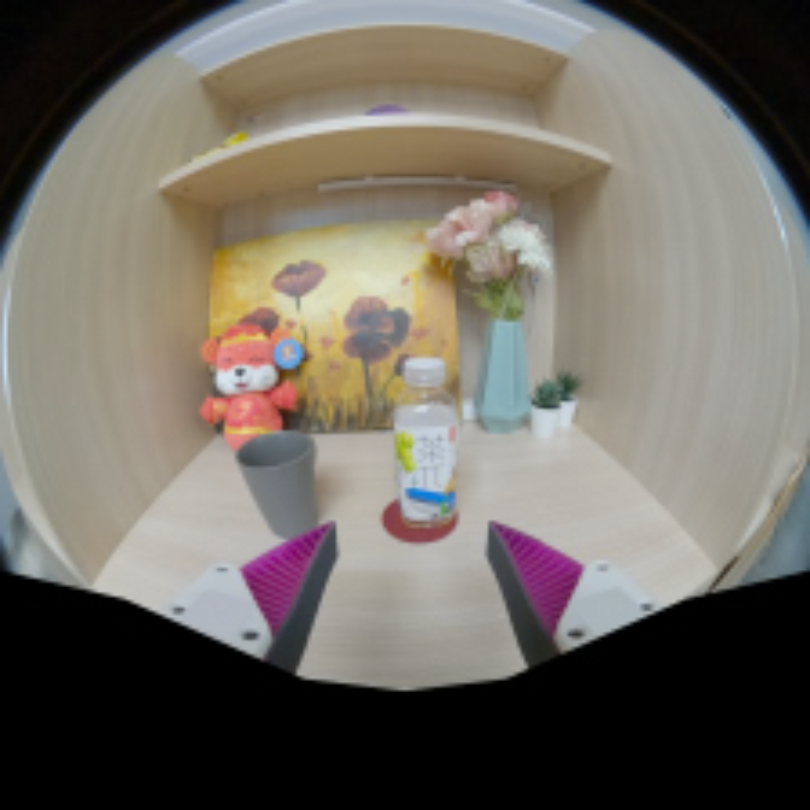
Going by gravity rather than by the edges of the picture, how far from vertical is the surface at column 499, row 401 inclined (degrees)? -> 7
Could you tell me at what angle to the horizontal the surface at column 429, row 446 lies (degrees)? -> 89
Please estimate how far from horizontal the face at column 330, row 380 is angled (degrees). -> 79
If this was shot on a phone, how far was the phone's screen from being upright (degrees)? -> 20
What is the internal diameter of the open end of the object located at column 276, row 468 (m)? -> 0.083
